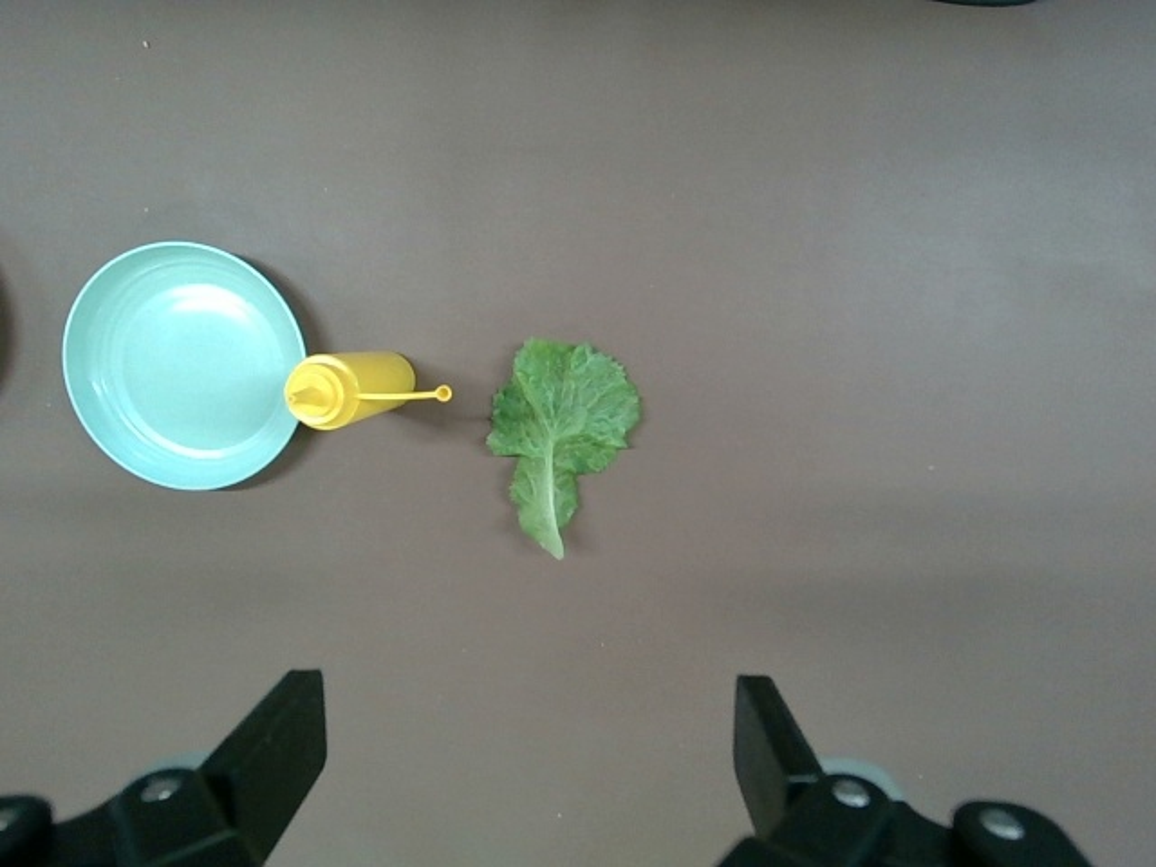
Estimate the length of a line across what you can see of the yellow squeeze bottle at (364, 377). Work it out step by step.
Actual span ~ 4.3 cm
Opposite edges: (358, 353), (373, 414)
Span in pixels = sqrt((373 - 358)**2 + (414 - 353)**2) = 63 px
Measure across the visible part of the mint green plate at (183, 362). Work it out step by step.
Actual span ~ 19.8 cm
Opposite edges: (166, 485), (198, 244)
Span in pixels = sqrt((198 - 166)**2 + (485 - 244)**2) = 243 px
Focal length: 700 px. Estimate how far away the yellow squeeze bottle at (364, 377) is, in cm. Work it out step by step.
Distance from the camera = focal length * actual span / span in pixels = 700 * 4.3 / 63 = 47.8 cm
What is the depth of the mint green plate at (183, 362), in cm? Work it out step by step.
Distance from the camera = focal length * actual span / span in pixels = 700 * 19.8 / 243 = 57.0 cm
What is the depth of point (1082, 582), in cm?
58.9
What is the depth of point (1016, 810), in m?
0.10
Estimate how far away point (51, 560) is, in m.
0.61
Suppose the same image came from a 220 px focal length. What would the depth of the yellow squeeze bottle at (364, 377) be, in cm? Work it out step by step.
Distance from the camera = focal length * actual span / span in pixels = 220 * 4.3 / 63 = 15.0 cm
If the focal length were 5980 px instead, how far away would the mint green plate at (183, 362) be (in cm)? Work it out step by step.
Distance from the camera = focal length * actual span / span in pixels = 5980 * 19.8 / 243 = 487.3 cm
